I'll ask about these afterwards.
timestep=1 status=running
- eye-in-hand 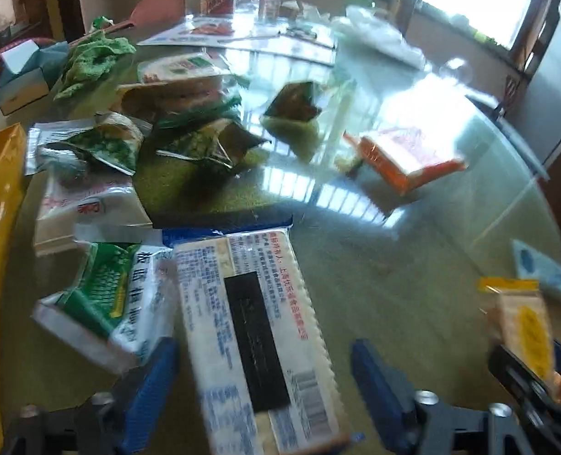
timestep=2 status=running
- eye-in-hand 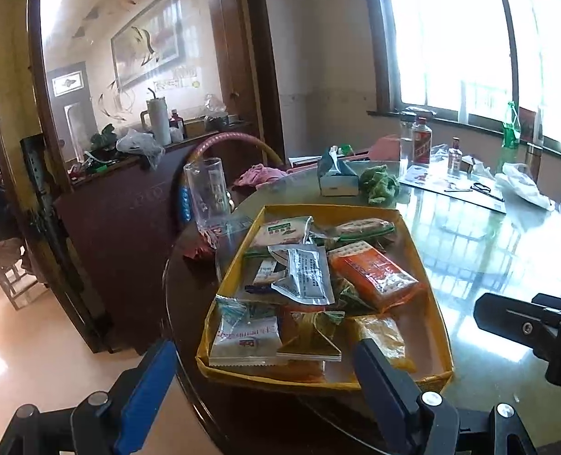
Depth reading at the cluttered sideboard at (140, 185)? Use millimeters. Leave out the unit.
1201

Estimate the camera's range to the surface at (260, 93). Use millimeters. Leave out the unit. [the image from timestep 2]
1835

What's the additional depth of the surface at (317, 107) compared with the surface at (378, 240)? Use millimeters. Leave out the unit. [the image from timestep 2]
1544

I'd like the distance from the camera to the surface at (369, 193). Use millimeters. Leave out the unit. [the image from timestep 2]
615

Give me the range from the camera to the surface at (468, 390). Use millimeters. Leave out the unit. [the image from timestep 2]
212

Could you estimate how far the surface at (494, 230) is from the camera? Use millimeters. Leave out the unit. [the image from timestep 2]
473

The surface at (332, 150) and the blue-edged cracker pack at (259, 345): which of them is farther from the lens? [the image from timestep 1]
surface at (332, 150)

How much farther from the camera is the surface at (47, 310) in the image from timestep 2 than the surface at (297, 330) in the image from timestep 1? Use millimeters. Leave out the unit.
1340

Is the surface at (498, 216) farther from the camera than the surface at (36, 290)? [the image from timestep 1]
yes

